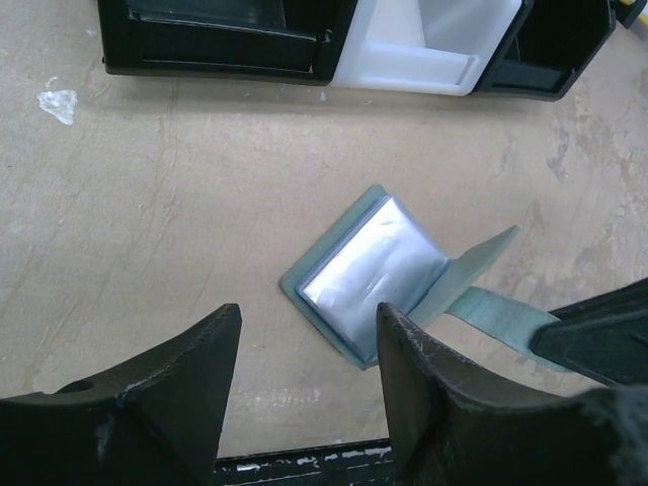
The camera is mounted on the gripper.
* **closer: the spot at column 556, row 176 or the spot at column 3, row 185:** the spot at column 3, row 185
* **real distance the spot at column 86, row 219 to the spot at column 85, row 125:** 5cm
* **the spot at column 273, row 207 or the spot at column 85, row 125 farther away:** the spot at column 273, row 207
* **spatial distance the spot at column 273, row 207 to the spot at column 556, row 176:** 31cm
* **Distance (the spot at column 19, row 69, the spot at column 70, row 349):** 14cm
* **the spot at column 70, row 349 camera range:** 19cm
